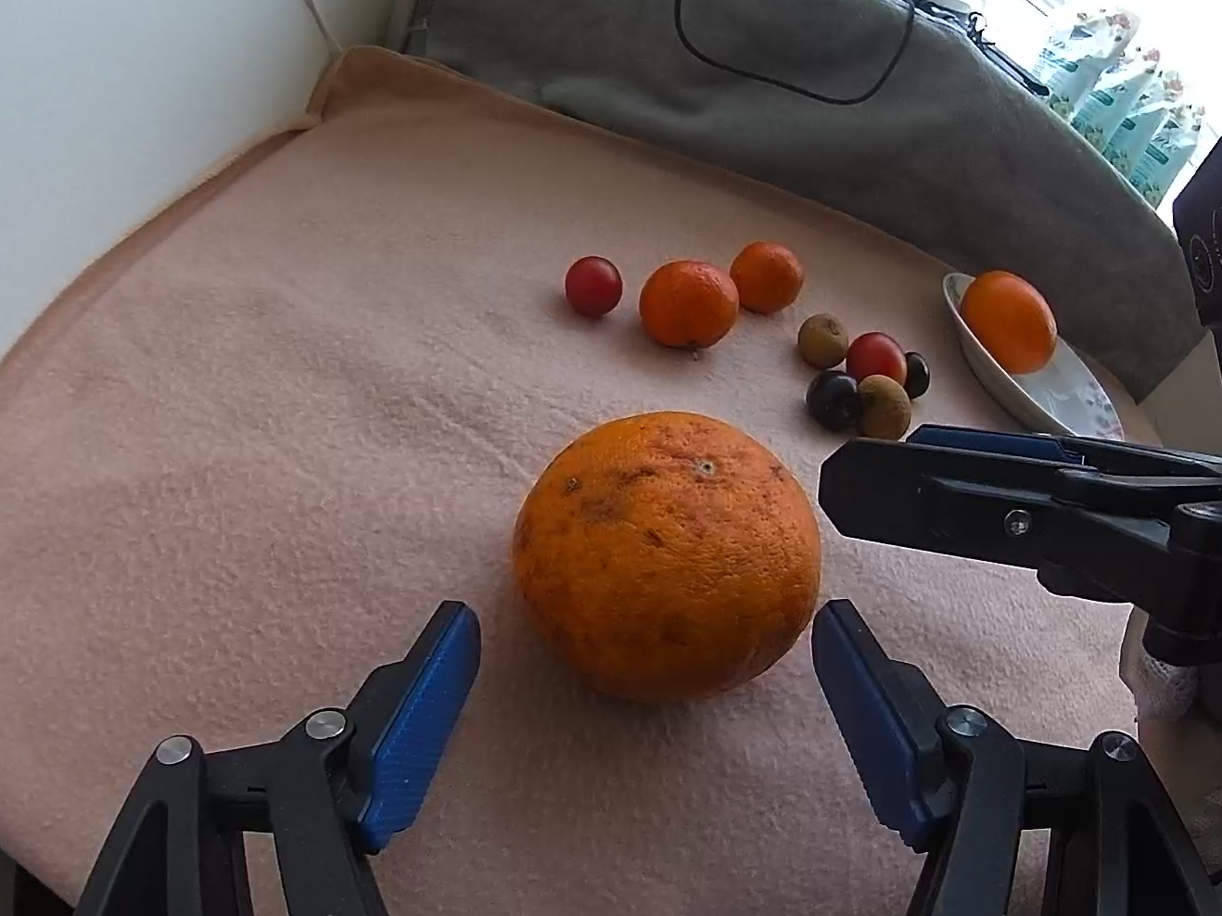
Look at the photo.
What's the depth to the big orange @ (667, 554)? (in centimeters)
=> 10.5 centimeters.
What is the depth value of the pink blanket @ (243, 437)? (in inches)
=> 5.3 inches.
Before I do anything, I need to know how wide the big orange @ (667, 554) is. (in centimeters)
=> 6.5 centimeters.
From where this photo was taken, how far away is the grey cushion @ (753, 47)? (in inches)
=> 11.9 inches.
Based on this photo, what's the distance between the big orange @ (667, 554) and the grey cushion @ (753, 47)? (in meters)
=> 0.359 meters.
